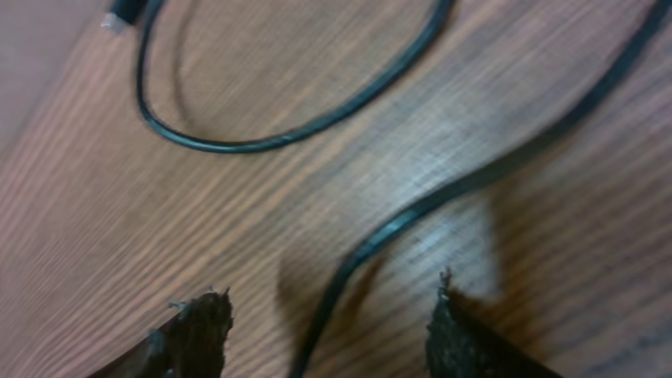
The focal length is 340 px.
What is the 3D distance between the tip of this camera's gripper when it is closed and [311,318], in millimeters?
25

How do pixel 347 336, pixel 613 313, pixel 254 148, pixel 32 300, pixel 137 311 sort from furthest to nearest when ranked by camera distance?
1. pixel 32 300
2. pixel 137 311
3. pixel 254 148
4. pixel 347 336
5. pixel 613 313

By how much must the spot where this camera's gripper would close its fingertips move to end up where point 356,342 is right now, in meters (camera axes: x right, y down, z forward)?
(0.008, 0.015, 0.014)

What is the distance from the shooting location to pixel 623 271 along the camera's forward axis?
0.081 m

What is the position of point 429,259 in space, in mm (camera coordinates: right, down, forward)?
(29, 22, 101)

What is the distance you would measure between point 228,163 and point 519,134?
0.342 ft

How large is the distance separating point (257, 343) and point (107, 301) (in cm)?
9.2

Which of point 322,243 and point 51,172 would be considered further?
point 51,172

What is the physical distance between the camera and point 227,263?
13.4 cm

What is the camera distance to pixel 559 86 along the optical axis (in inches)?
3.55

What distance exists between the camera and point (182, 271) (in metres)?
0.145

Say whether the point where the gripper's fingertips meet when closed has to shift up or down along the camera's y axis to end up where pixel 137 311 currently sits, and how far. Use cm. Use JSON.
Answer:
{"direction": "down", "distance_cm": 2.2}

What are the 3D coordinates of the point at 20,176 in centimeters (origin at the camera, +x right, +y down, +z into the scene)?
(-19.7, -0.6, 21.3)

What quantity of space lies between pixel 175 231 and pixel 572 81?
0.500 ft

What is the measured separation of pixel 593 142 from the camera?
8.6 centimetres

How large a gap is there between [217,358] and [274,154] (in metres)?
0.071

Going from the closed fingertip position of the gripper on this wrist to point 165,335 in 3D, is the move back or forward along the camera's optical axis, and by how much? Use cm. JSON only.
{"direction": "back", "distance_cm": 2.8}

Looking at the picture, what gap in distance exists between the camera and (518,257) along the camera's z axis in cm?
9.1

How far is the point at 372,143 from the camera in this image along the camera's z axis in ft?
0.368

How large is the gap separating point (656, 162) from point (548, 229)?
0.028 metres

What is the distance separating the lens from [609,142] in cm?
8.4

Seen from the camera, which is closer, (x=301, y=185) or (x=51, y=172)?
(x=301, y=185)

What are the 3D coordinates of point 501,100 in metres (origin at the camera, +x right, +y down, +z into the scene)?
(0.048, -0.025, 0.096)

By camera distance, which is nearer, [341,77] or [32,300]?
[341,77]

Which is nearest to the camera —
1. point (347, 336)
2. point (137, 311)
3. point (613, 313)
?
point (613, 313)

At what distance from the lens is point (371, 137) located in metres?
0.113
